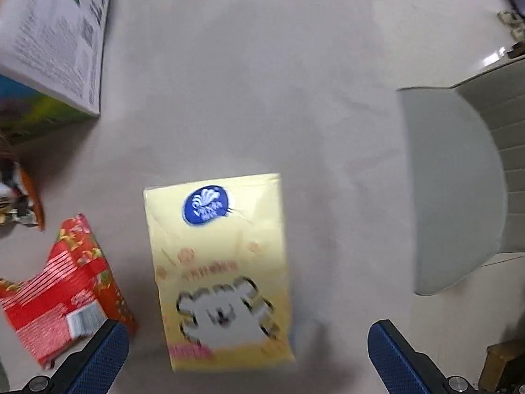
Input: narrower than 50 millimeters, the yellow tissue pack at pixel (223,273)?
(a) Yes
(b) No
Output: (b) No
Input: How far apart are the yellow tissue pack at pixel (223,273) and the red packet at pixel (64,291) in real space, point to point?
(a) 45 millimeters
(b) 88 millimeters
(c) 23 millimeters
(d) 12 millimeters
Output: (b) 88 millimeters
